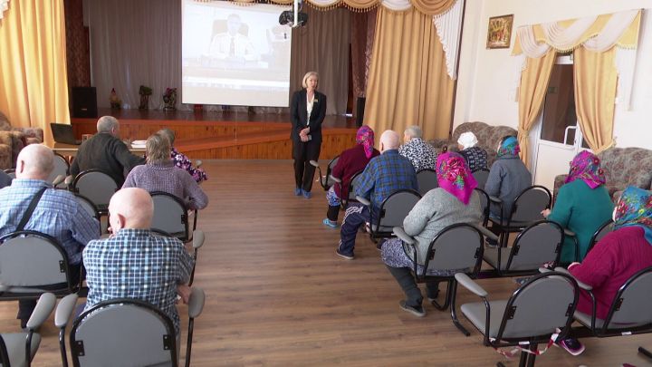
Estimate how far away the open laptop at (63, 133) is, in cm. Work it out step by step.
Edge pixels: (52, 138), (80, 141)
Actual size: about 34.2 cm
Size in pixels = sqrt((80 - 52)^2 + (141 - 138)^2) = 28 px
Focal length: about 480 px
Depth = focal length * actual size / size in pixels = 480 * 34.2 / 28 = 586.3 cm
